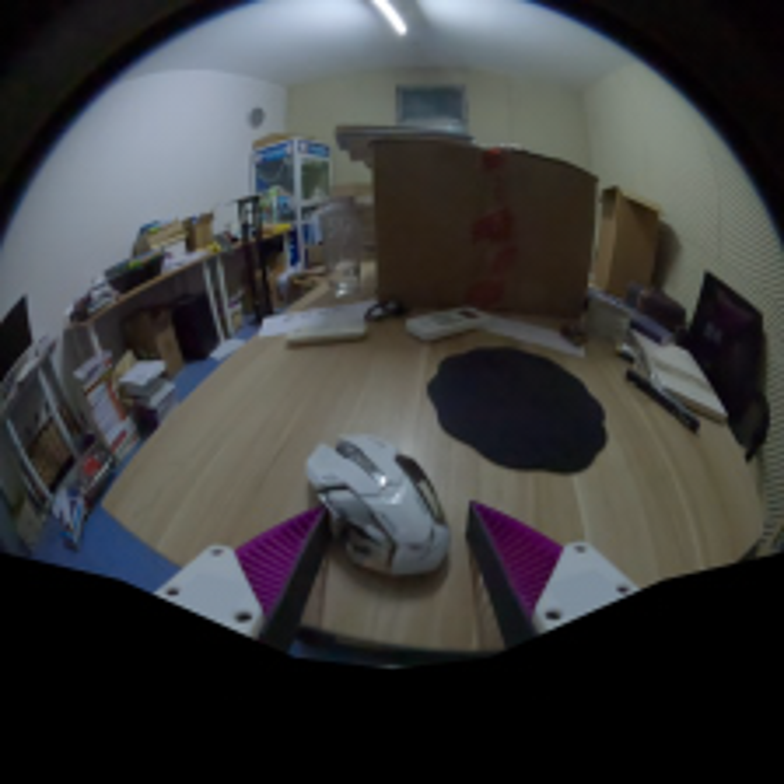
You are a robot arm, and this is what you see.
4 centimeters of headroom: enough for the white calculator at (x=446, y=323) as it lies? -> yes
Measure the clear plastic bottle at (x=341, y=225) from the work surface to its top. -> 19.1 centimeters
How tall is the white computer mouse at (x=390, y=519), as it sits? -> 4.4 centimeters
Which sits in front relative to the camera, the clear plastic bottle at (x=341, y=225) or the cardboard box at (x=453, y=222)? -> the cardboard box
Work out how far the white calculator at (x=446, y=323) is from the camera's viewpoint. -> 44.1 centimeters
